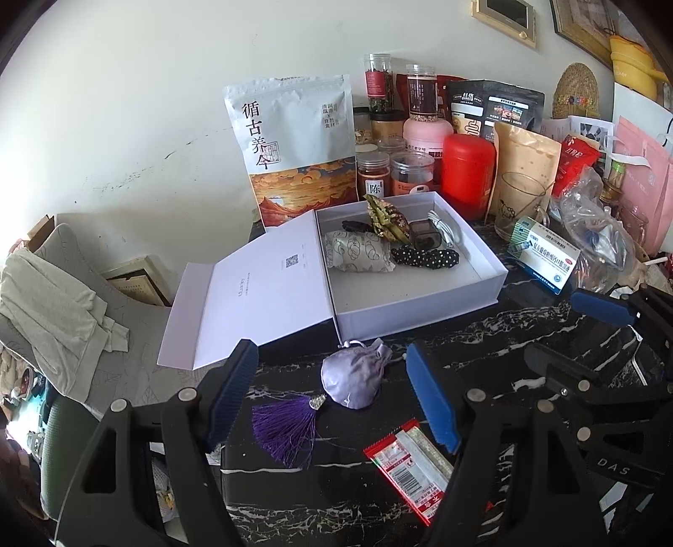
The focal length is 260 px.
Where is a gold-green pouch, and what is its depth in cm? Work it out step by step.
Pixel: (385, 217)
Edge pixels: (373, 227), (401, 213)
Apparent span = sqrt((401 - 373)**2 + (227 - 213)**2) = 31 px
Real span ~ 4.8 cm
Depth = focal length * real span / apparent span = 260 * 4.8 / 31 = 40.3 cm
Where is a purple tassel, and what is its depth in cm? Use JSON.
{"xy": [286, 429], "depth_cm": 23.0}
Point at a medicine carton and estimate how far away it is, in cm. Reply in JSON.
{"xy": [543, 257], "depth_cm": 30.0}
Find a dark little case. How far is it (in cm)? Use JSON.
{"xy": [425, 236], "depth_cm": 38.3}
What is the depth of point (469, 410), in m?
0.07
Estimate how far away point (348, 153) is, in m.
0.40
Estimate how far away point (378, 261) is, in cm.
36.0
